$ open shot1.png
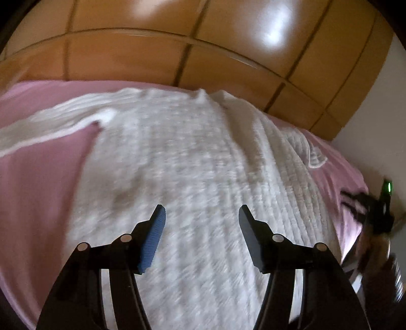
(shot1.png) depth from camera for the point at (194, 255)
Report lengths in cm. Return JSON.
{"value_cm": 14.0}
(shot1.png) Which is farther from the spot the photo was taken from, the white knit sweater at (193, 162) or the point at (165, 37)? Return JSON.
{"value": "point at (165, 37)"}
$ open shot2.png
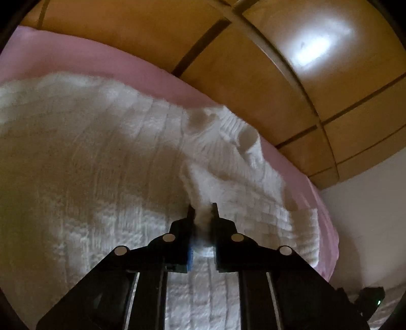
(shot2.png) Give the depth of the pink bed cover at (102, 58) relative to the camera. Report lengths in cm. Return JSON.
{"value_cm": 15.2}
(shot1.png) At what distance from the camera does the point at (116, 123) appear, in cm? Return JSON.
{"value_cm": 21.7}
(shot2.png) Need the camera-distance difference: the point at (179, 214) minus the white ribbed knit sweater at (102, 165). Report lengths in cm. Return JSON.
{"value_cm": 2.2}
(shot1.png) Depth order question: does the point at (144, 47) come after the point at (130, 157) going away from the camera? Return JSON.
{"value": true}
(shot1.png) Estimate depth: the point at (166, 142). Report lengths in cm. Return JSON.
{"value_cm": 22.3}
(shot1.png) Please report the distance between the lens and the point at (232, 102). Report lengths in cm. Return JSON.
{"value_cm": 38.5}
